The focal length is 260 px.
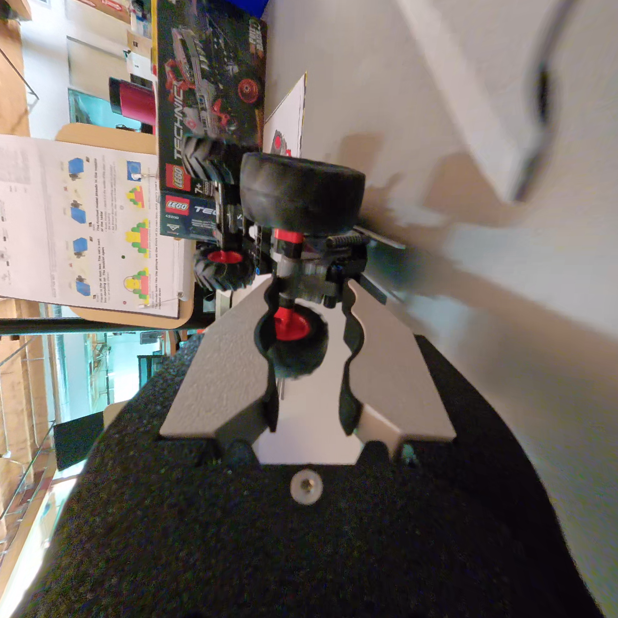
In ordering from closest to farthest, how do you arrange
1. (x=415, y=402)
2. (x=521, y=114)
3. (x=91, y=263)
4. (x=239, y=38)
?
(x=415, y=402)
(x=521, y=114)
(x=239, y=38)
(x=91, y=263)

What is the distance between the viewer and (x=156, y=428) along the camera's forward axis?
0.210 feet

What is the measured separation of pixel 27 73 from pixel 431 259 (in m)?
8.10

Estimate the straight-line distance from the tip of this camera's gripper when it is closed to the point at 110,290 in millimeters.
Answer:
508

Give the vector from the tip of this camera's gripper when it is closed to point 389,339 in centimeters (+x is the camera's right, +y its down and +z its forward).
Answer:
(2.9, 2.5, -6.0)

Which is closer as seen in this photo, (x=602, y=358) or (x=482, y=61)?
(x=602, y=358)

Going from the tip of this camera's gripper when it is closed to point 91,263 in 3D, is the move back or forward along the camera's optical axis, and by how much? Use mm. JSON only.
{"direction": "forward", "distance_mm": 327}

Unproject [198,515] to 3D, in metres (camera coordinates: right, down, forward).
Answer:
(-0.020, 0.037, 0.046)

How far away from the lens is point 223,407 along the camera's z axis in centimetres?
6.9

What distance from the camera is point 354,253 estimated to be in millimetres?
155

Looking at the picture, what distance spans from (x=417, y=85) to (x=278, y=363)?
19.4cm

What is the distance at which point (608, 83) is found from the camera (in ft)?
0.32

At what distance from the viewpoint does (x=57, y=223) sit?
0.46 metres

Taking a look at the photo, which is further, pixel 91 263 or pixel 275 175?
pixel 91 263

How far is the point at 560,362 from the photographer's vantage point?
10.8cm

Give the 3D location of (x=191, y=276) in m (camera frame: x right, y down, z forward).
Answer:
(-0.224, -0.061, 0.495)

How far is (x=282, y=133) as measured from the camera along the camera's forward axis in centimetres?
33.9

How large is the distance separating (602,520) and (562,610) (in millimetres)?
102

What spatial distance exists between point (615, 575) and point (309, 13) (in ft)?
1.54

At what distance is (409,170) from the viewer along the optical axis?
0.562 feet

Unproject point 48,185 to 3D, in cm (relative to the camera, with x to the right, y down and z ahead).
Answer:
(-45.3, -21.4, 45.1)

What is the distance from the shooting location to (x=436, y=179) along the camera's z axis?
0.15 meters

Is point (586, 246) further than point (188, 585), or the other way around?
point (586, 246)

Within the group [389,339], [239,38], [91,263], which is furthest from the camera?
[91,263]

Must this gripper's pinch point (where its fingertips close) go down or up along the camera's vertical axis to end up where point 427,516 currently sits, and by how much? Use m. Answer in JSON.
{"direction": "down", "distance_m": 0.051}

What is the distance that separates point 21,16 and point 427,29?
8273 millimetres

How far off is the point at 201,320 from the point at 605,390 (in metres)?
0.98
